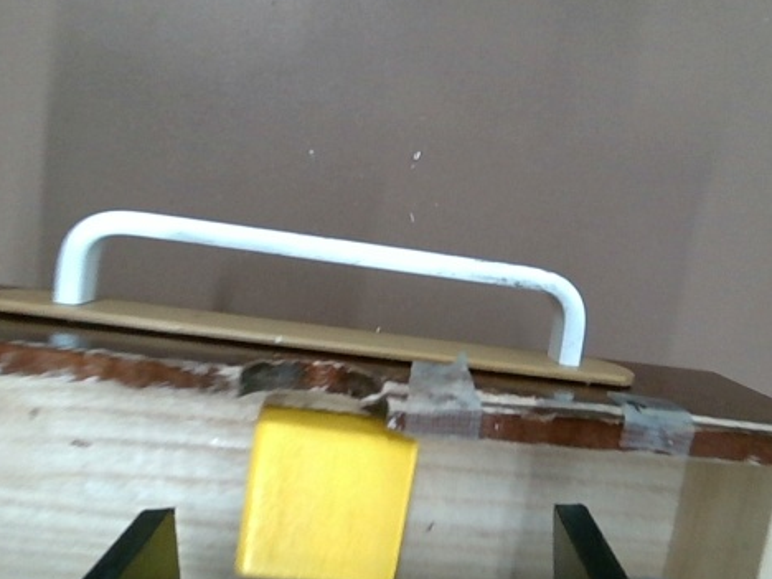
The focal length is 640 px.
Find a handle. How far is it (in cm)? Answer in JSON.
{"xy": [80, 253], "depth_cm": 18.8}
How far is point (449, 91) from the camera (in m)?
0.331
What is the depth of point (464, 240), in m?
0.346
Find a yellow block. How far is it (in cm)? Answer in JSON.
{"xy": [329, 484], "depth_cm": 18.4}
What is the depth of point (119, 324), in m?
0.184
